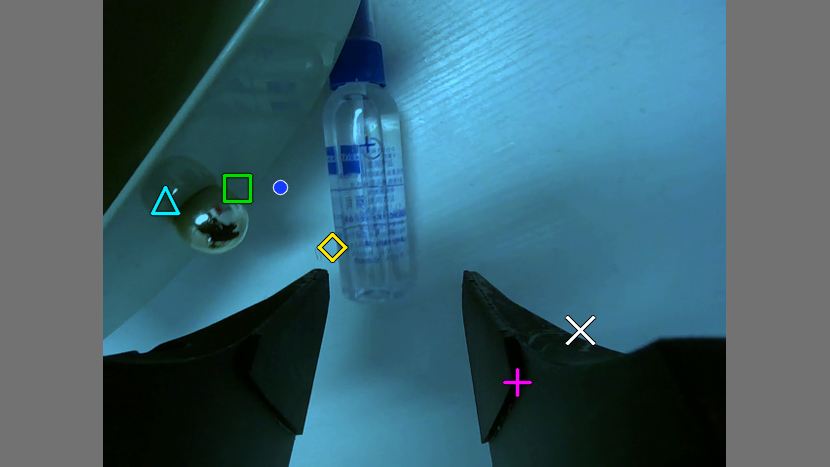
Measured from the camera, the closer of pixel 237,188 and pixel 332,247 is pixel 237,188.
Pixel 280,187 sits 0.184 m from the camera.
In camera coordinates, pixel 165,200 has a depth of 0.115 m.
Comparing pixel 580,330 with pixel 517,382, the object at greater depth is pixel 580,330.
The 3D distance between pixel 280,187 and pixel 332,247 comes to 0.038 m.
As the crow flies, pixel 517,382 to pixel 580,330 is 0.132 m.
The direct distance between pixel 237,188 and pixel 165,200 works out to 0.035 m.
